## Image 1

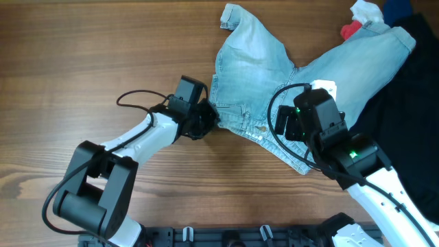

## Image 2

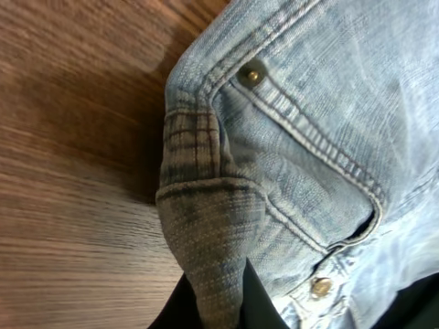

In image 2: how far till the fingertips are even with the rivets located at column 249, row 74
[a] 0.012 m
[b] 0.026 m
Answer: b
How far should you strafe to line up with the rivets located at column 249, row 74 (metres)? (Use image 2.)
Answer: right 0.009 m
